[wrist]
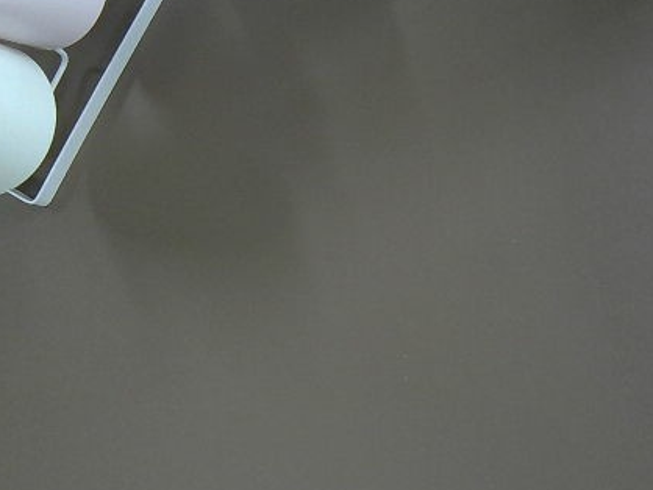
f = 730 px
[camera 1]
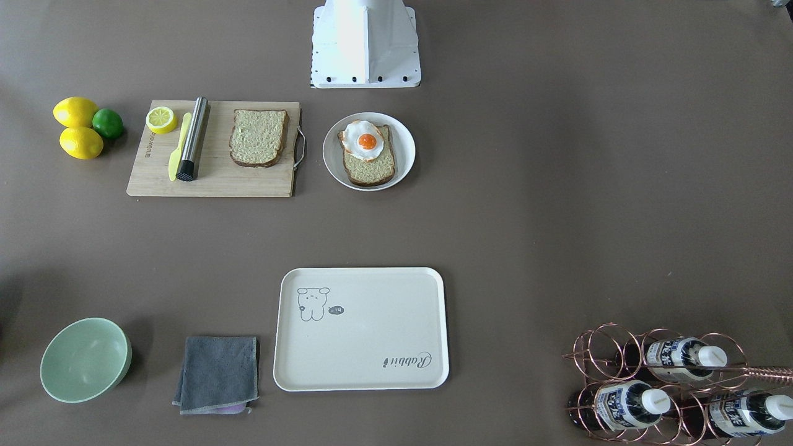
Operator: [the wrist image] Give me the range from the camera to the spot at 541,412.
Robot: Approximately 37.9 cm
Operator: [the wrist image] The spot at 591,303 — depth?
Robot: Approximately 37.9 cm
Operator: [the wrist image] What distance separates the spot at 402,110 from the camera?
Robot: Approximately 40.1 cm
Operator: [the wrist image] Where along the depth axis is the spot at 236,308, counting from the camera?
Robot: Approximately 40.8 cm
